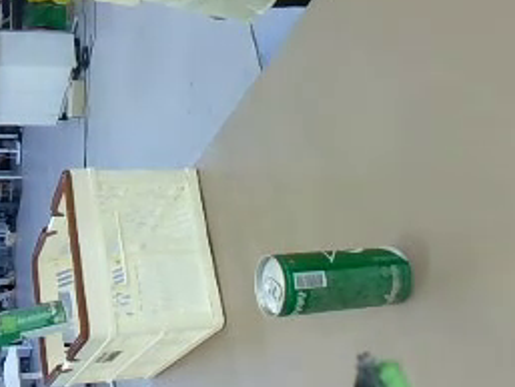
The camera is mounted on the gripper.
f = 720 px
required jaw opening for the green can at pixel (301, 283) - 4.8 centimeters.
